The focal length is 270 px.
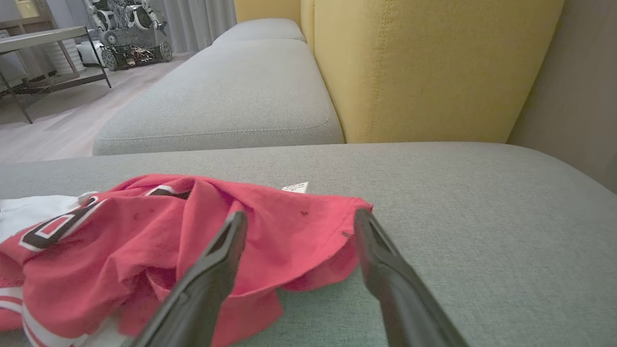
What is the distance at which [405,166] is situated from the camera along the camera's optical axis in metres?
0.341

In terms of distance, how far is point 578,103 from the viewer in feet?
1.384

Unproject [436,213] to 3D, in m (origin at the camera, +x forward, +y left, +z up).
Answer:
(0.262, -0.125, -0.039)

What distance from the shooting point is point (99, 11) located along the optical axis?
9.182ft

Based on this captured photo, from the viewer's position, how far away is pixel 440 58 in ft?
1.432

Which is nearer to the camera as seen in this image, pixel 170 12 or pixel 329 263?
pixel 329 263

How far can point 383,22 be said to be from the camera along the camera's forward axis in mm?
433

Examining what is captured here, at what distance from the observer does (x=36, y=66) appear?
2.383 meters

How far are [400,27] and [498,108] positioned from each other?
23.7 cm

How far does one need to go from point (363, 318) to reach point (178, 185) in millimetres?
151

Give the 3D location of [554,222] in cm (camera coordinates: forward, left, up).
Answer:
(25.6, -23.8, -4.7)

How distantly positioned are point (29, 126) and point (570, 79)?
7.938 feet

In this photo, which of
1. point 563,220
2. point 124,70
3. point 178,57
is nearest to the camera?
point 563,220

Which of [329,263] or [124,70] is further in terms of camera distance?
[124,70]

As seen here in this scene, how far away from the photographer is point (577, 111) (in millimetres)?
425

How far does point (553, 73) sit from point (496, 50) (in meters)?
0.121

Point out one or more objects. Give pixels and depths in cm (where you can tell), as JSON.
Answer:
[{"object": "yellow backrest", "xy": [435, 57], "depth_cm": 43.6}, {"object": "small white label", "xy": [294, 188]}, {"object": "red hem", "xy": [360, 205]}, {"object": "table", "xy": [16, 42], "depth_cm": 142.2}]

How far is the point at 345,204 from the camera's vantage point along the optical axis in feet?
0.717
